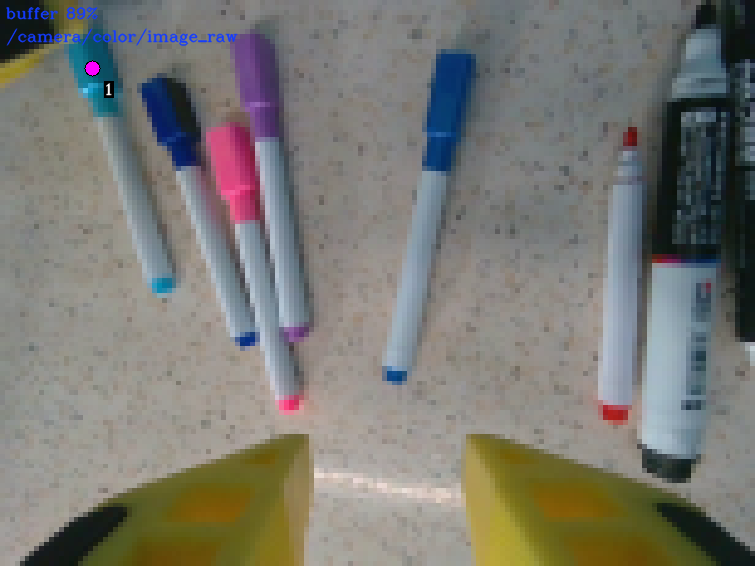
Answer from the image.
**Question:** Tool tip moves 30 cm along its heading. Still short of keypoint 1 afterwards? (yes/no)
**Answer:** no

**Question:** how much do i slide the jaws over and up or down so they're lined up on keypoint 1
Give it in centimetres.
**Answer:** left: 11.2 cm, then up: 7.0 cm

